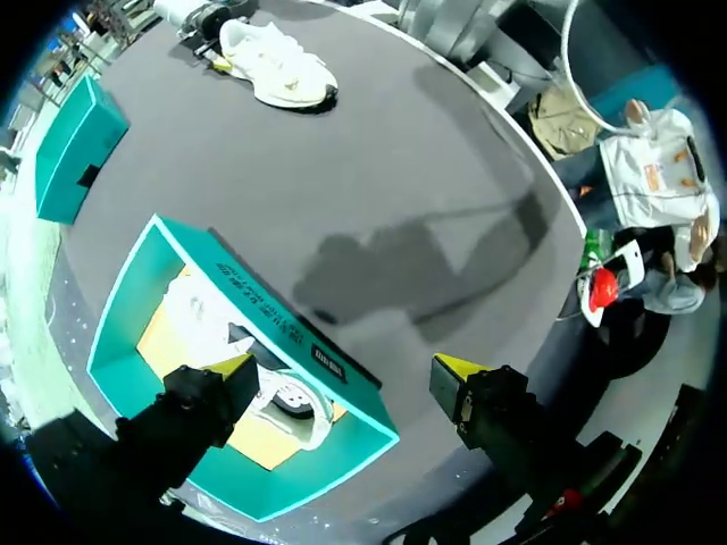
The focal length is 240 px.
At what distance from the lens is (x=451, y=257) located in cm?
37.5

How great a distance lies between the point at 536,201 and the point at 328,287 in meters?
0.479

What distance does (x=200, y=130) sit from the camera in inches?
12.53

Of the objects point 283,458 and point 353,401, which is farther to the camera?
point 283,458

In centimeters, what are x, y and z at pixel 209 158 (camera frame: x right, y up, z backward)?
(-25.1, 19.5, -32.3)

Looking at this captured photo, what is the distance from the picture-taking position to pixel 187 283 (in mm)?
259

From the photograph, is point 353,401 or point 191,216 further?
point 191,216

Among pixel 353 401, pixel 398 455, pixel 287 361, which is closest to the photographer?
pixel 287 361

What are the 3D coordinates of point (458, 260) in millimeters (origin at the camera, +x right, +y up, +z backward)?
(171, 19, -377)

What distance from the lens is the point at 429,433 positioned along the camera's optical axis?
1.232ft

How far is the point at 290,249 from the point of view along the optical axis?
343 mm

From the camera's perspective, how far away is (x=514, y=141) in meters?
0.402

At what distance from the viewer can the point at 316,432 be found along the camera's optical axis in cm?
24.0

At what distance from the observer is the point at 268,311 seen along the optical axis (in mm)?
272

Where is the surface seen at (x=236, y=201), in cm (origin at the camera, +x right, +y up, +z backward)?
(-18.6, 11.0, -33.2)

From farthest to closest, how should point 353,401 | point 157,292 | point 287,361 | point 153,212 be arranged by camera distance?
point 153,212 > point 157,292 > point 353,401 > point 287,361

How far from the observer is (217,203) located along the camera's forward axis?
1.074 feet

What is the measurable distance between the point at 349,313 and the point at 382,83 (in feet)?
1.426

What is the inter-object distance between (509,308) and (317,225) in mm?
383

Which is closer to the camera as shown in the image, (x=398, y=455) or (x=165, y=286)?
(x=165, y=286)

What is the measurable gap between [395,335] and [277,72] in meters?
0.471

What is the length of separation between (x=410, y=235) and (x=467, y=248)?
10.7 centimetres

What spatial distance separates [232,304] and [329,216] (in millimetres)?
202
